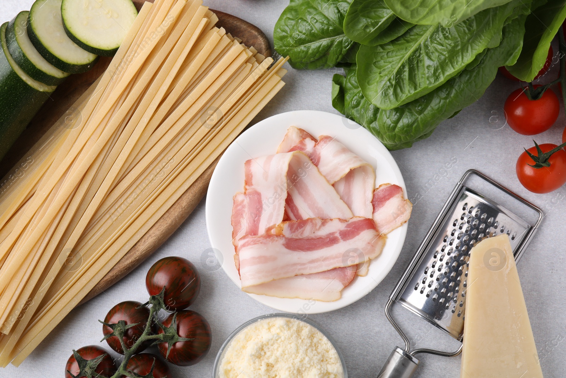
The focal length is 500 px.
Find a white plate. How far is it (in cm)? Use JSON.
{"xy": [269, 144], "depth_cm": 42.1}
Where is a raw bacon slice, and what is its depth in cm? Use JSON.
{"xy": [307, 250], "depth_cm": 40.9}
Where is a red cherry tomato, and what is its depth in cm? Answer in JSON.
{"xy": [188, 331], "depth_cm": 39.5}
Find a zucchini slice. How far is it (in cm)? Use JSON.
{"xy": [30, 53], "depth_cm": 40.0}
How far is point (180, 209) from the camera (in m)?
0.422
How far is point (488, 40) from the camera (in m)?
0.338
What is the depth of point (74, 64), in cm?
41.1
